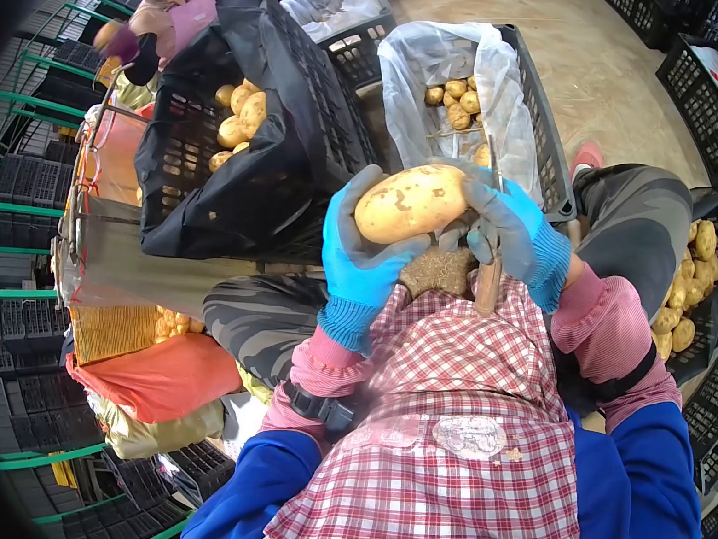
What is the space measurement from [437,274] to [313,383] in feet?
1.69

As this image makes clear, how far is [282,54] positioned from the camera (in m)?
0.25

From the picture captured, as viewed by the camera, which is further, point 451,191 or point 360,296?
point 360,296

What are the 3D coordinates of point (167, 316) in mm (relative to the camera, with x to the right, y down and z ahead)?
(-706, 174, 855)

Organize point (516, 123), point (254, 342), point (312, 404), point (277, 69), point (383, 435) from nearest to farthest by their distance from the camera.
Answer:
point (383, 435) → point (277, 69) → point (312, 404) → point (254, 342) → point (516, 123)

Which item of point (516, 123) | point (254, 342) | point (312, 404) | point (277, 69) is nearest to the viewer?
point (277, 69)

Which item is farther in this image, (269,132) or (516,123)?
(516,123)

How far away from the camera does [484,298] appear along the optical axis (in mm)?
308

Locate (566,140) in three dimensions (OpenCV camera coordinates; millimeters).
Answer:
(571, -361, 569)

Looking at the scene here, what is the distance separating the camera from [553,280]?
224mm

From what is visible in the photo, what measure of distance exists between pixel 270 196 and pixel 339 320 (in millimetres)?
219

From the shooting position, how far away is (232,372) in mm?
966

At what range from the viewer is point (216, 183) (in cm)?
29.6

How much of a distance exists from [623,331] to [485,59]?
0.58 meters

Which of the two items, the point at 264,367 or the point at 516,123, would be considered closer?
the point at 264,367

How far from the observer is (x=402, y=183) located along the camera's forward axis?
8.90 inches

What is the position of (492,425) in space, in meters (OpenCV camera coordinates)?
(0.120, 0.144, 0.210)

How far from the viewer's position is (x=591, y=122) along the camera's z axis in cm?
53.5

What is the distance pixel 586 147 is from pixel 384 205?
72.6 centimetres

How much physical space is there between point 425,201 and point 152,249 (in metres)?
0.40

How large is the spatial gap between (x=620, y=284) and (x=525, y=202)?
0.15 meters

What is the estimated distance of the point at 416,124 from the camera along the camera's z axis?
0.61 metres

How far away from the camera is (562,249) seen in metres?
0.22
